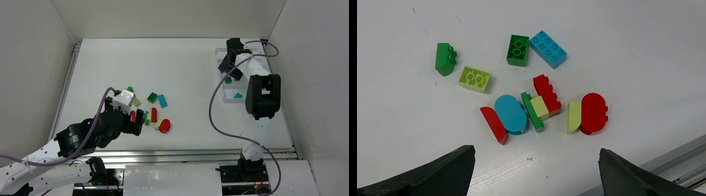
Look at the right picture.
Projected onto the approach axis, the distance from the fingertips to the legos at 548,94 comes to 7.5 inches.
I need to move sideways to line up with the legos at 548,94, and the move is 0.4 inches right.
